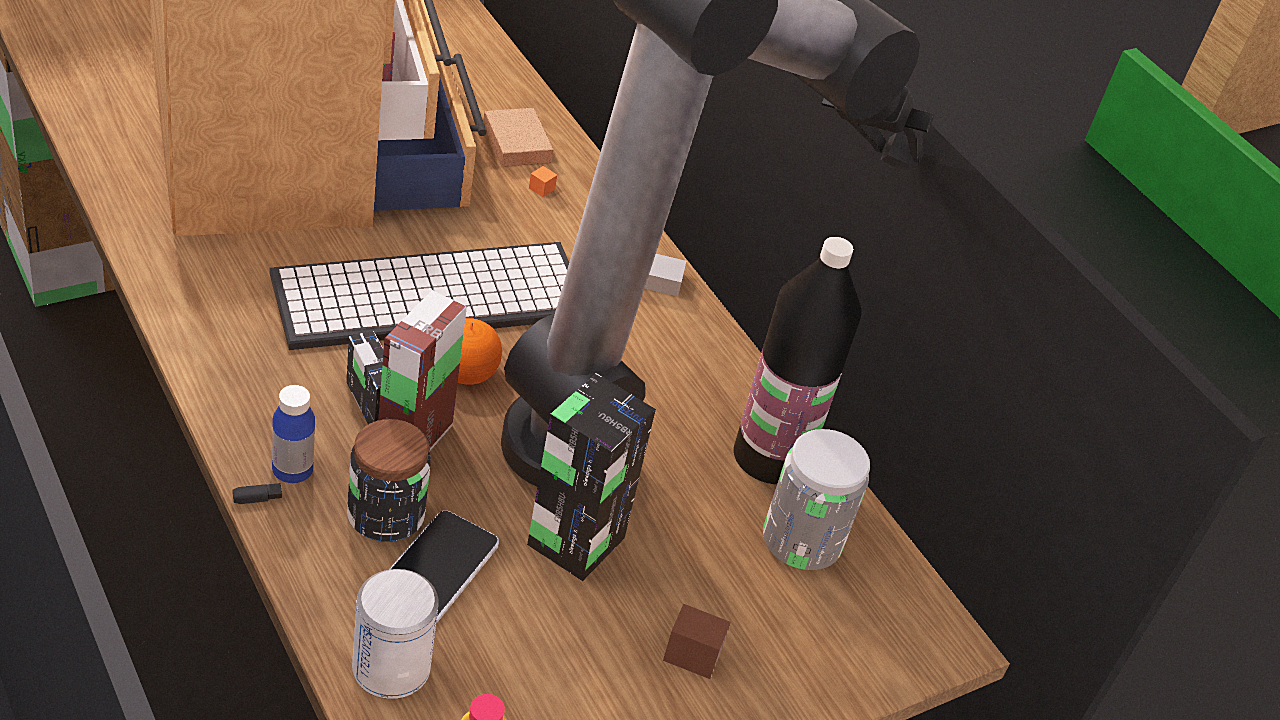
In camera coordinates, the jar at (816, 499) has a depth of 1.66 m.
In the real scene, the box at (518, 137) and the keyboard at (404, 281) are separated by 0.33 m, point to point.
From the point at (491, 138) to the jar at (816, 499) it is 0.78 m.
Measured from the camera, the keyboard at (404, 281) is 1.94 m away.
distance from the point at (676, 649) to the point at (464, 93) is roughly 0.96 m
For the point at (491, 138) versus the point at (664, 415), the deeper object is the point at (491, 138).
